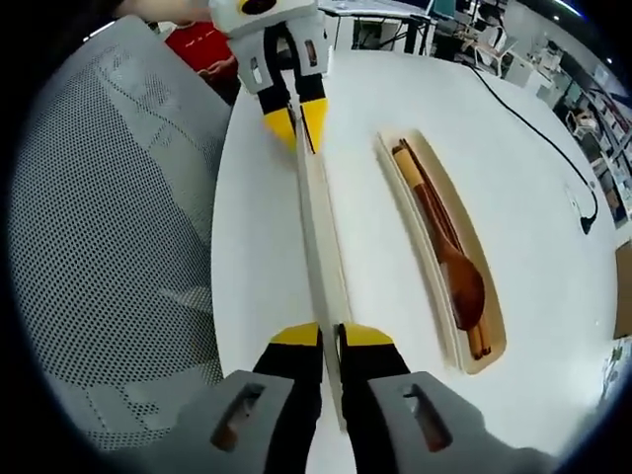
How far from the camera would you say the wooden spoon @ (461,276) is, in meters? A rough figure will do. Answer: The camera sees the wooden spoon @ (461,276) at a depth of 0.14 meters.
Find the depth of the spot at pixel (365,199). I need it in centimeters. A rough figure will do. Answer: The depth of the spot at pixel (365,199) is 19 centimeters.
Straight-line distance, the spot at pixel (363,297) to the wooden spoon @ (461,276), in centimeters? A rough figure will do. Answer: The distance from the spot at pixel (363,297) to the wooden spoon @ (461,276) is 8 centimeters.
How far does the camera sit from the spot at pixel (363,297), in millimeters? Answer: The depth of the spot at pixel (363,297) is 151 millimeters.
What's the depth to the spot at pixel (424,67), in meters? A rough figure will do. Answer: In camera coordinates, the spot at pixel (424,67) has a depth of 0.32 meters.
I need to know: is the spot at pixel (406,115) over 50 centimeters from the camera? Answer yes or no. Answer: no
